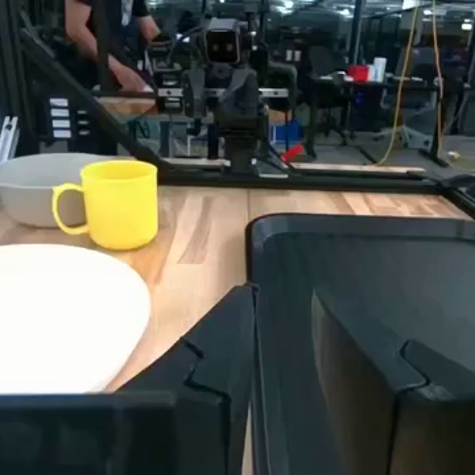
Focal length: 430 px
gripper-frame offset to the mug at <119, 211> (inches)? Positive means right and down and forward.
-6.2, 3.3, 14.0
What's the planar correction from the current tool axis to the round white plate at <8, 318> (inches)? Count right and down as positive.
-8.8, 5.6
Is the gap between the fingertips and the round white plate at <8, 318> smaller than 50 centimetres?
Yes
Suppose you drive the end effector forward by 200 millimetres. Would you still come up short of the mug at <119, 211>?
Yes
